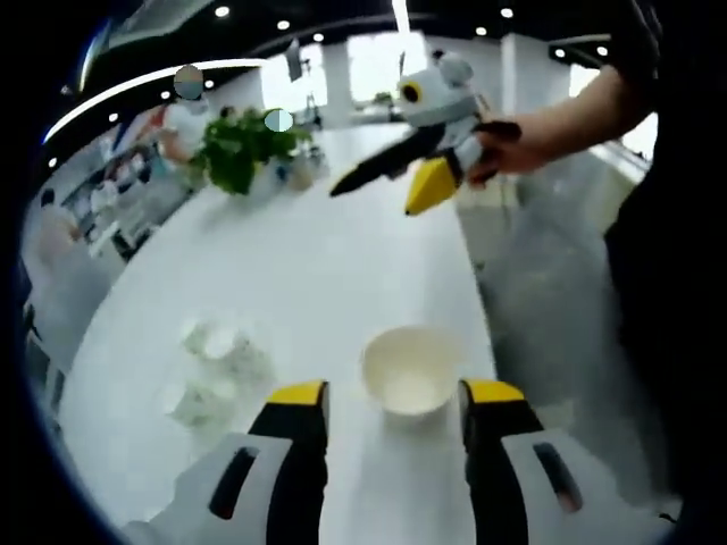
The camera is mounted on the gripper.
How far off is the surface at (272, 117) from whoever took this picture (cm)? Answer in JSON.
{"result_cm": 52}
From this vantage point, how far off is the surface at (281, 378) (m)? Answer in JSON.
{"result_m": 0.26}
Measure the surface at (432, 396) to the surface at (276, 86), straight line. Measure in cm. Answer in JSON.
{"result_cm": 600}
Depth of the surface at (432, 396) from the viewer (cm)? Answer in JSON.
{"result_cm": 15}
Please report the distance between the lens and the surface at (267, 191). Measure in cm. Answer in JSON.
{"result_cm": 65}
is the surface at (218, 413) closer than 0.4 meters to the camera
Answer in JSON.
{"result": true}
